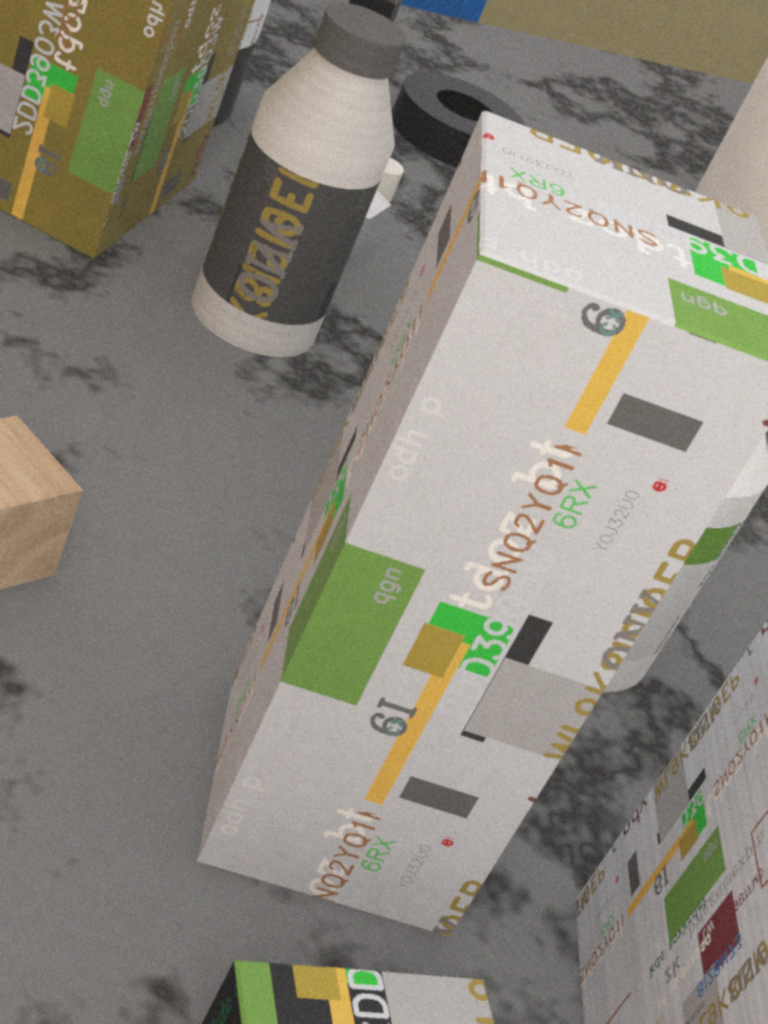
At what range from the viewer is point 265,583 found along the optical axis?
20.60 inches

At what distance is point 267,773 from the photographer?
406mm

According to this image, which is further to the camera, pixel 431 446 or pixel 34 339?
pixel 34 339

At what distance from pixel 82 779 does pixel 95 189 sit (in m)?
0.269

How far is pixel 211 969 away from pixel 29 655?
109 mm

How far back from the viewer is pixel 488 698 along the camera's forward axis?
0.387 meters

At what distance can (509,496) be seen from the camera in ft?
1.158

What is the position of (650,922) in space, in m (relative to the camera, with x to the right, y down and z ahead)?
(0.067, 0.103, 0.411)

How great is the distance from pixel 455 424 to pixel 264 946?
5.99 inches

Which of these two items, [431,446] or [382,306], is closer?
[431,446]

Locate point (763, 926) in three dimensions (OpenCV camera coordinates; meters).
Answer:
(0.082, 0.089, 0.355)

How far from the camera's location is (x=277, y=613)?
1.424 ft

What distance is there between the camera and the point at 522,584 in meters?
0.367

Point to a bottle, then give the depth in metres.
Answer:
(302, 188), 0.585 metres

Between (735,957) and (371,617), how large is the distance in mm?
110

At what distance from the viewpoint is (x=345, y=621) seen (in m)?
0.376

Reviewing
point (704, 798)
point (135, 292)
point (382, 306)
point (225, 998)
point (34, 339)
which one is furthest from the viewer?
point (382, 306)

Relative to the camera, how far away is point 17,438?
1.562 ft
